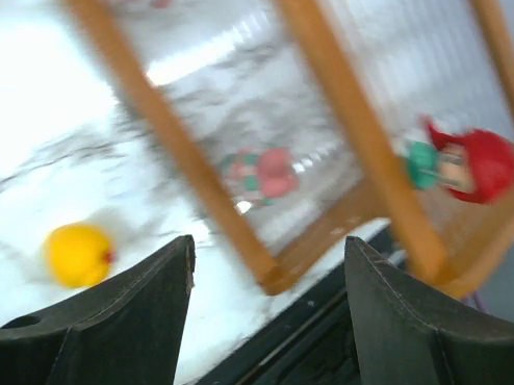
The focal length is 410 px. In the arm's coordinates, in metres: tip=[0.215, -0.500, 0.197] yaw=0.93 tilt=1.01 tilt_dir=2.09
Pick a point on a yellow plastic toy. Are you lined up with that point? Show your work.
Yellow plastic toy: pixel (78, 249)
Where the gripper would land if lowered vertically: (149, 224)
Offset right in the image: about -0.051 m
Offset up in the image: about -0.010 m
Image right, in the arm's axes = (cos(yaw), sin(yaw)) = (cos(0.93), sin(0.93)) = (0.598, 0.802)
Image up, in the arm's axes = (-sin(yaw), cos(yaw)) = (-0.802, 0.598)
Move = offset right * image right + offset up * image up = -0.051 * (0.598, 0.802) + (-0.010) * (-0.802, 0.598) = (-0.022, -0.047) m
New position = tip + move = (0.215, -0.500) + (-0.022, -0.047) = (0.193, -0.547) m
Length of the move = sqrt((-0.022)^2 + (-0.047)^2) = 0.052 m
Lined up (within 0.02 m)? 0.052 >= 0.02, so no
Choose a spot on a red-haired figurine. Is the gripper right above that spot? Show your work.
Red-haired figurine: pixel (478, 165)
Where the gripper would land if lowered vertically: (149, 224)
Offset right in the image: about 0.096 m
Offset up in the image: about 0.032 m
Image right, in the arm's axes = (cos(yaw), sin(yaw)) = (cos(0.93), sin(0.93)) = (0.598, 0.802)
Image up, in the arm's axes = (-sin(yaw), cos(yaw)) = (-0.802, 0.598)
Move = offset right * image right + offset up * image up = 0.096 * (0.598, 0.802) + 0.032 * (-0.802, 0.598) = (0.032, 0.096) m
New position = tip + move = (0.215, -0.500) + (0.032, 0.096) = (0.247, -0.404) m
Length of the move = sqrt(0.032^2 + 0.096^2) = 0.101 m
Lined up (within 0.02 m)? 0.101 >= 0.02, so no
